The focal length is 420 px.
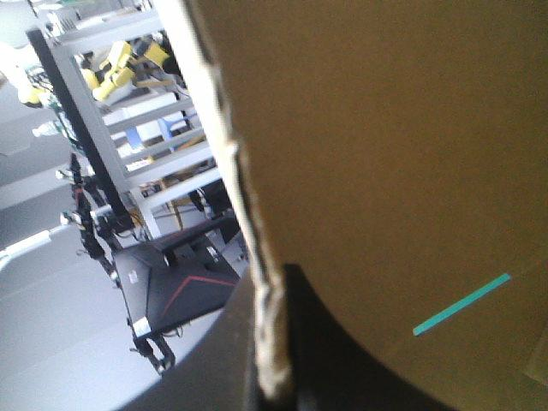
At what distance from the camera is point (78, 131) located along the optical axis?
1.706 meters

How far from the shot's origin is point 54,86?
1.587 metres

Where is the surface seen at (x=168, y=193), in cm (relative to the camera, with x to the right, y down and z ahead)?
(-50.6, 4.3, 209.6)

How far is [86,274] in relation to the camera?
4.181 m

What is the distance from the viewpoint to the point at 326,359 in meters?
0.072

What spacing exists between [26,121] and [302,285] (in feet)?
18.735

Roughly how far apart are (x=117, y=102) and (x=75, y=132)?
287.9cm

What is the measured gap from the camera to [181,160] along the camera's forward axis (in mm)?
2090

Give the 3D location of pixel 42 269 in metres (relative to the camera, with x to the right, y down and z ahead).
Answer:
(-2.310, 0.861, 4.333)

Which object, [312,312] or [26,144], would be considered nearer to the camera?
[312,312]

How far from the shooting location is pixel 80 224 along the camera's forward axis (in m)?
1.995

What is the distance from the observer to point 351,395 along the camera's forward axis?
0.200 feet

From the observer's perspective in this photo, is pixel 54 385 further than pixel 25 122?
No

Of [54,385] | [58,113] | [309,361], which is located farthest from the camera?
[54,385]

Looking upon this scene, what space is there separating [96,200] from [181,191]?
0.528 m

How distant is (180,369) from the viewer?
0.069 meters

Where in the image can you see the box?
[386, 154]

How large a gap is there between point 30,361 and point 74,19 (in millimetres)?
2854
